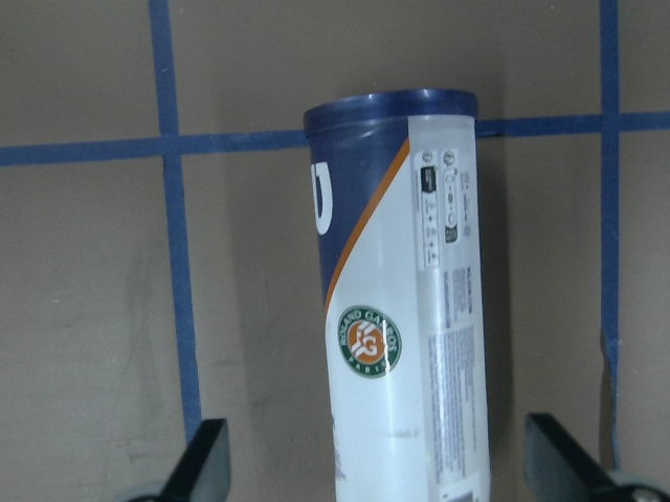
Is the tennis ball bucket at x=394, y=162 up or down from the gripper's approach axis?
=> up
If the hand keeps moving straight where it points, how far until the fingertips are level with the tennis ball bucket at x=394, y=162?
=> around 37mm
